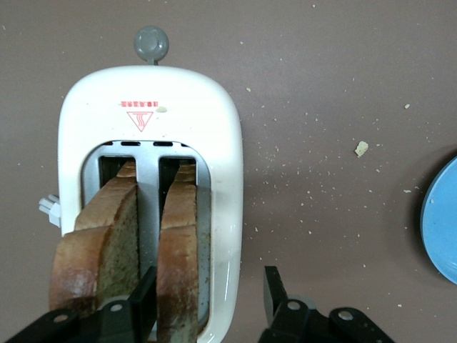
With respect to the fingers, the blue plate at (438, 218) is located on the right.
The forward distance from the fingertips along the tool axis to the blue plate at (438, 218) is 18.9 cm.
